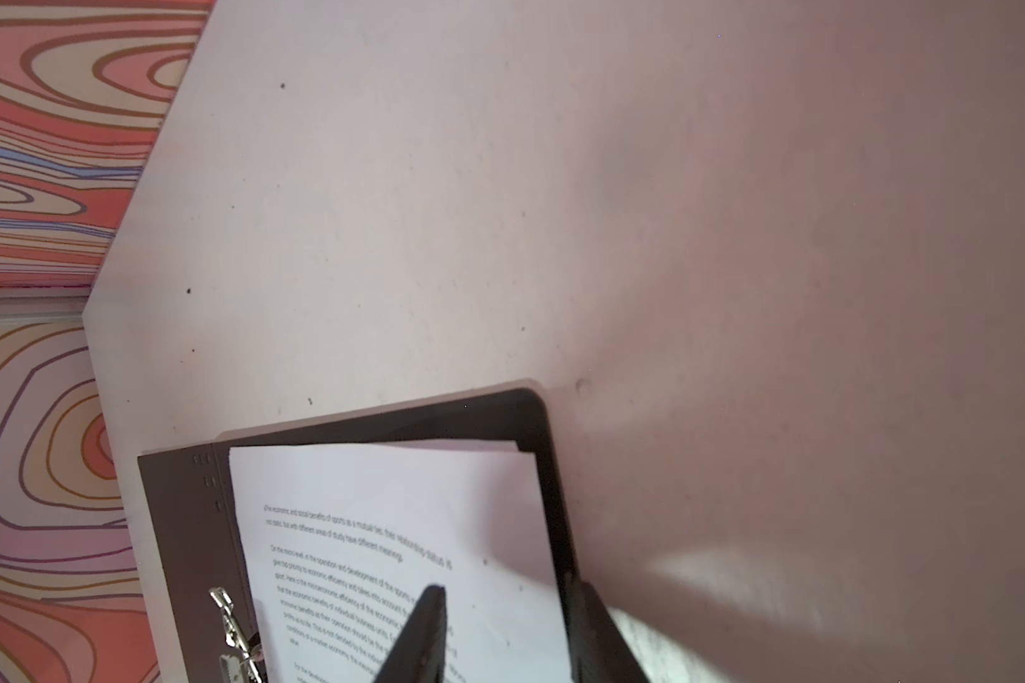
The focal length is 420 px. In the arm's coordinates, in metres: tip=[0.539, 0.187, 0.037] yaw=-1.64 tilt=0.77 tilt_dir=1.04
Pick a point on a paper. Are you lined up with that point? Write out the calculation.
Paper: at (363, 521)
Spot straight below the gripper: (540, 571)
Gap right in the image ≈ -0.079 m
Gap up in the image ≈ -0.013 m, ignoring height (the point only appears above the landing spot because of the viewpoint)
Image right, in the arm's axes = (cos(yaw), sin(yaw)) = (cos(-1.64), sin(-1.64)) = (-0.069, -0.998)
Image up, in the arm's axes = (-sin(yaw), cos(yaw)) = (0.998, -0.069)
Move = gap right × image right + gap up × image up = -0.079 × (-0.069, -0.998) + (-0.013) × (0.998, -0.069) = (-0.008, 0.080) m
Target = tip + move = (0.539, 0.187) + (-0.008, 0.080) = (0.531, 0.267) m
Length of the move = √((-0.008)² + 0.080²) = 0.080 m
Lined up (within 0.02 m)? 0.080 ≥ 0.02, so no
